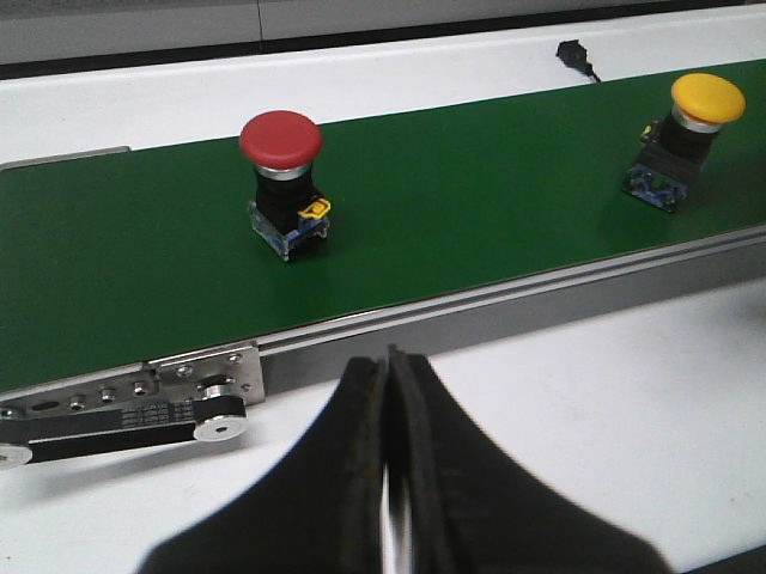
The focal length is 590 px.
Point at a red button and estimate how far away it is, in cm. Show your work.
Pixel: (280, 140)
Edges: (239, 139), (321, 139)
Size in pixels = 321 − 239 = 82 px
True size ≈ 3.7 cm
Depth = focal length × true size / size in pixels = 590 × 3.7 / 82 = 26.6 cm
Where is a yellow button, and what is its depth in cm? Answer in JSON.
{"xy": [709, 98], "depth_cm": 31.5}
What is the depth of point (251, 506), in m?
0.067
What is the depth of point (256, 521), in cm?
6.4
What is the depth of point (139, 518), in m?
0.307
